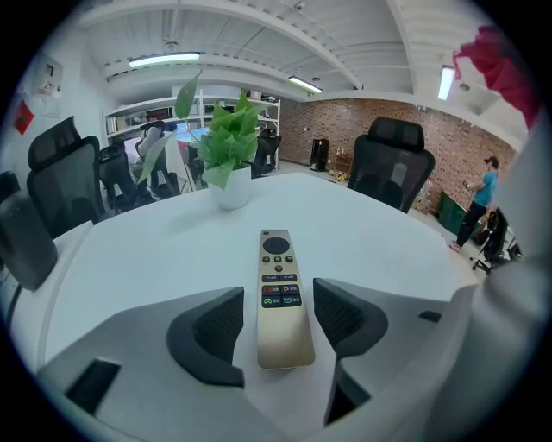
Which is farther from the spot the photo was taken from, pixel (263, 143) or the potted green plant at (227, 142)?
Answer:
That's pixel (263, 143).
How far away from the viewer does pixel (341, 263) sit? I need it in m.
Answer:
Somewhere near 0.163 m.
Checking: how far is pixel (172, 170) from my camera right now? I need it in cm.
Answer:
106.7 cm from the camera.
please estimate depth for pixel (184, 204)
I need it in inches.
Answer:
Approximately 11.2 in.
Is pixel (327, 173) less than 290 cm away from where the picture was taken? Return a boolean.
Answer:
False
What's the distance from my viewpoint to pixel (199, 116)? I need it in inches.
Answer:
Estimated at 74.0 in.
